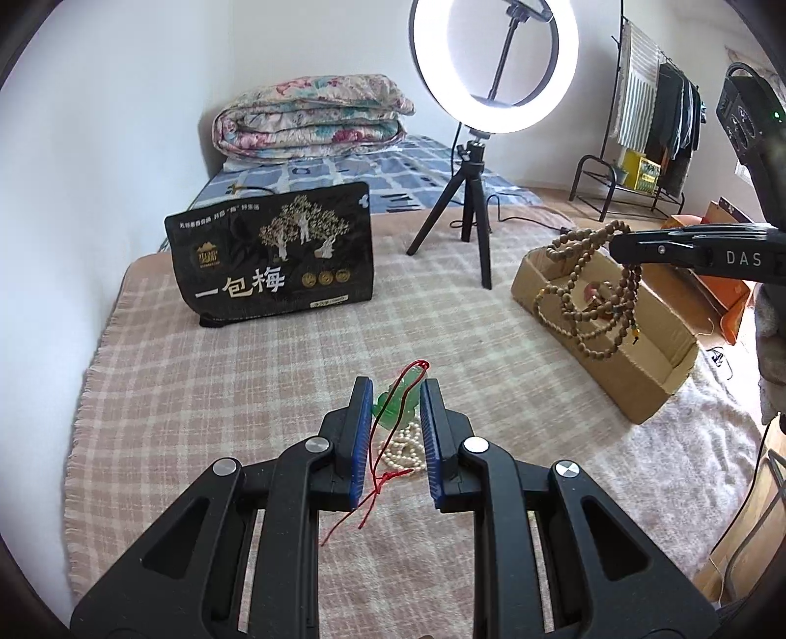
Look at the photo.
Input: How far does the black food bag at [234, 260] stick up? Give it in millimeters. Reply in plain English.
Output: The black food bag at [234, 260] stands 136 mm high.
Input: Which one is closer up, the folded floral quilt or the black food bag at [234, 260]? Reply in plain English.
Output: Looking at the folded floral quilt and the black food bag at [234, 260], what sits nearer the lens is the black food bag.
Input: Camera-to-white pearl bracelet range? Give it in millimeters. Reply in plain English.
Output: The estimated depth of the white pearl bracelet from the camera is 240 mm.
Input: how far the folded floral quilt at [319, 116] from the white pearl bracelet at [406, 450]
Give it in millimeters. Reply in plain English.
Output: The segment joining the folded floral quilt at [319, 116] and the white pearl bracelet at [406, 450] has a length of 1075 mm.
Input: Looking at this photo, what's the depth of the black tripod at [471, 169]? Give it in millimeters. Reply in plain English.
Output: The range from the camera to the black tripod at [471, 169] is 363 mm.
